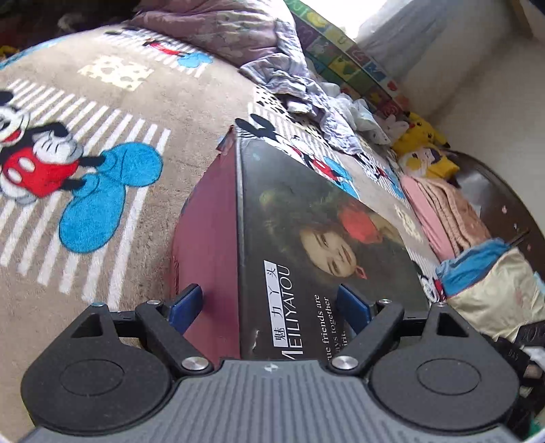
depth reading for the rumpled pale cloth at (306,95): 0.83 meters
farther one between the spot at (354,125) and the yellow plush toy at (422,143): the yellow plush toy at (422,143)
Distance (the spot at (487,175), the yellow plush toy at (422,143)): 0.51 meters
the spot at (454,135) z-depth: 1.44 meters
